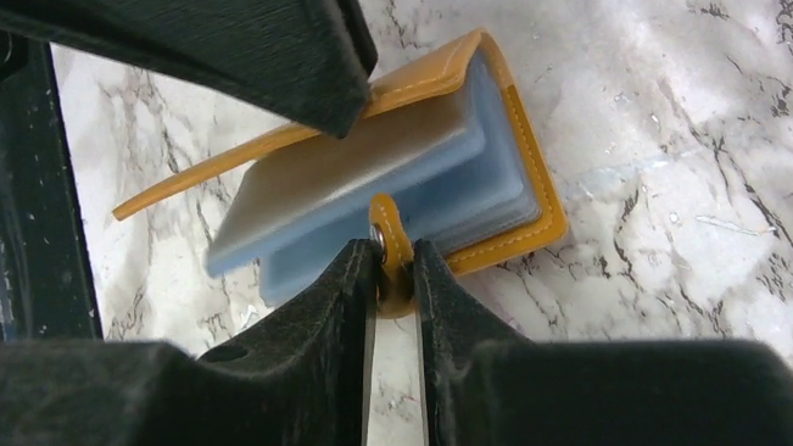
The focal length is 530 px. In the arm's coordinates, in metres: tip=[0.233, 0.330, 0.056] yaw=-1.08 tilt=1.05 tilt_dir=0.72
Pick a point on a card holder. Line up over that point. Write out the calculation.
Card holder: at (440, 146)
Going straight down, the gripper lands at: (442, 251)
Gap right in the picture ≈ 0.022 m
Gap up in the picture ≈ 0.024 m
Picture right, in the arm's axes = (cos(yaw), sin(yaw)) = (cos(-1.08), sin(-1.08)) = (0.471, -0.882)
Picture up, in the arm's axes = (-sin(yaw), cos(yaw)) = (0.882, 0.471)
Move = gap right * picture right + gap up * picture up = 0.022 * (0.471, -0.882) + 0.024 * (0.882, 0.471) = (0.032, -0.008) m
Target = tip + move = (0.233, 0.330) + (0.032, -0.008) = (0.265, 0.322) m
Distance to move = sqrt(0.032^2 + (-0.008)^2) = 0.033 m
Lined up to begin with (within 0.02 m)? 0.033 >= 0.02, so no
